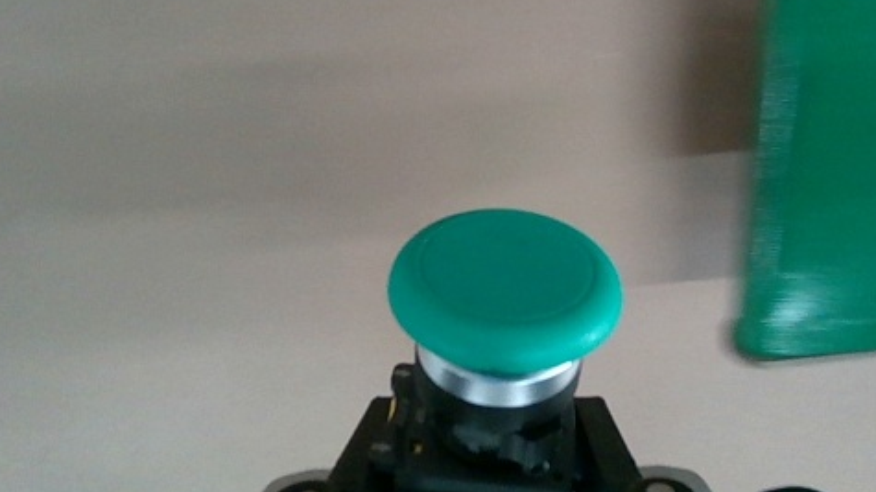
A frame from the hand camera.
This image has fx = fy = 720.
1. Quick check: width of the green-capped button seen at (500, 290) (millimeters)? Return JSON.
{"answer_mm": 37}
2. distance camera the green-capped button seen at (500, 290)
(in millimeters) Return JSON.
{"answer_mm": 113}
